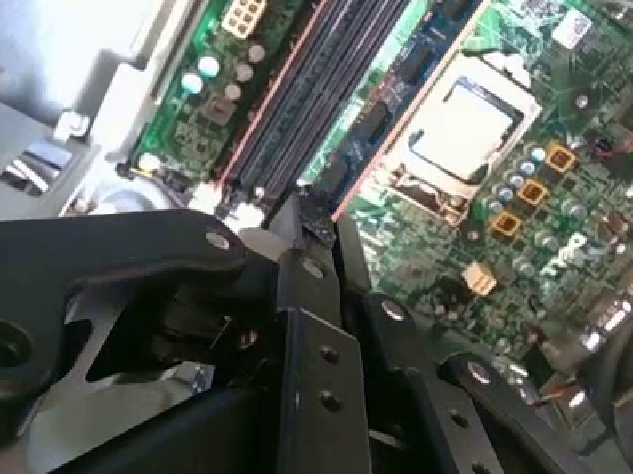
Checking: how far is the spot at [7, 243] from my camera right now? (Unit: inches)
The depth of the spot at [7, 243] is 3.2in.
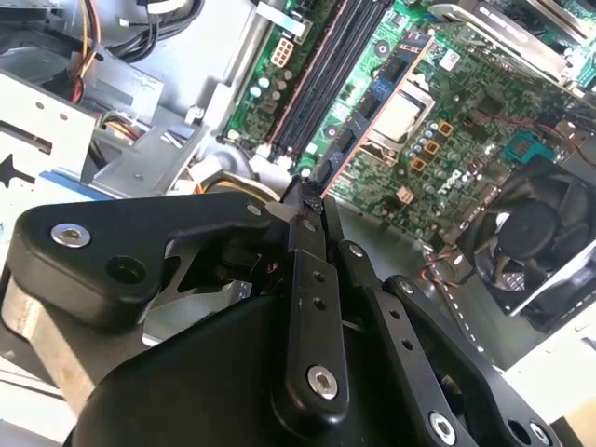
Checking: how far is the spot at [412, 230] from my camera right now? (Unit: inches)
The depth of the spot at [412, 230] is 14.5in.
